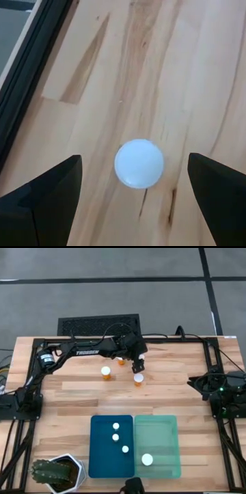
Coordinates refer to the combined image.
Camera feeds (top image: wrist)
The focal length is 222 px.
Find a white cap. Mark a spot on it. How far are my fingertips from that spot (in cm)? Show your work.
Where the fingertips would meet: pixel (134, 163), depth ≈ 11.0 cm
White cap: pixel (139, 164), depth ≈ 11.3 cm
Ahead = object depth - fingertip depth = 11.3 - 11.0 = 0.3 cm
Right of the fingertips ≈ 0.3 cm
Down from the fingertips ≈ 0.1 cm
Total distance = √(ahead² + right² + down²) = √(0.3² + 0.3² + 0.1²) = 0.4 cm
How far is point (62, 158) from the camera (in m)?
0.187
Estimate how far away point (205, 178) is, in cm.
8.8
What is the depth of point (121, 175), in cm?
11.3
